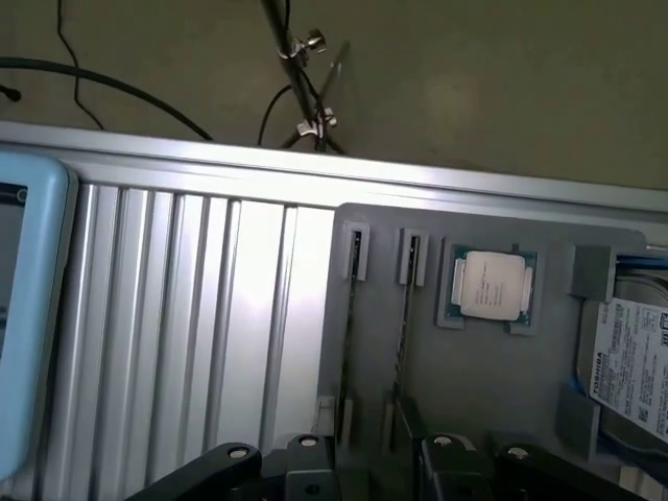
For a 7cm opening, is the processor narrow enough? Yes
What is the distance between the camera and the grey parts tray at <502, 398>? 27.4cm
